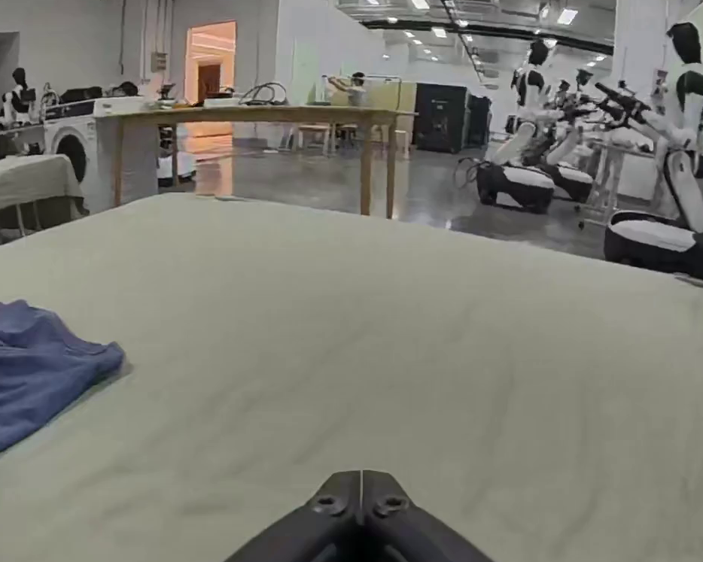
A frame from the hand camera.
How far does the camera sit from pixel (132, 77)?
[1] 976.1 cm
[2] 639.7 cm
[2]

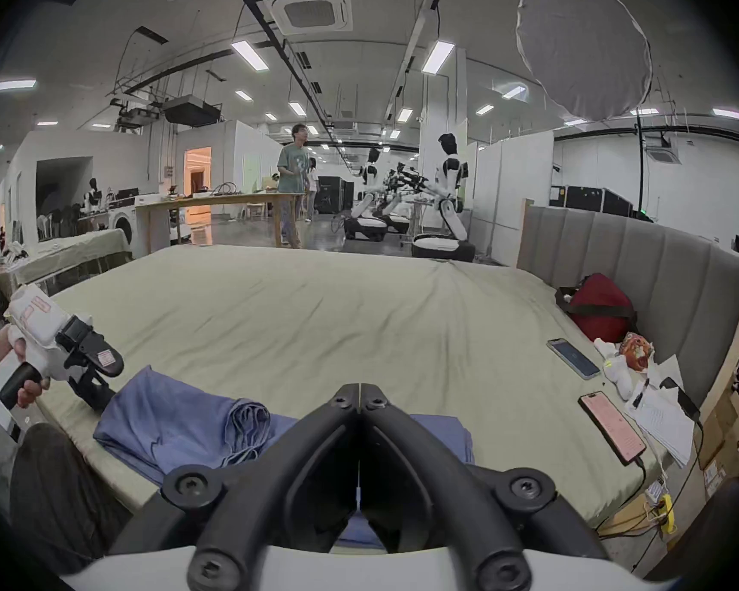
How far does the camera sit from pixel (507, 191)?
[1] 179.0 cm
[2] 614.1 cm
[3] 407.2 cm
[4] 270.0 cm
[4]

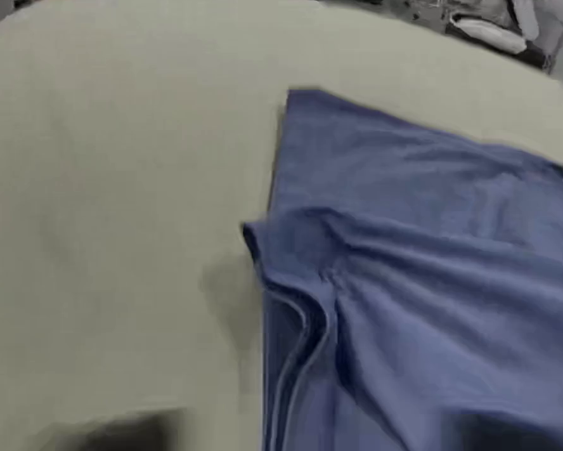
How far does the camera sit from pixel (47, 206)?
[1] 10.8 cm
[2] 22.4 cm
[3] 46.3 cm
[2]

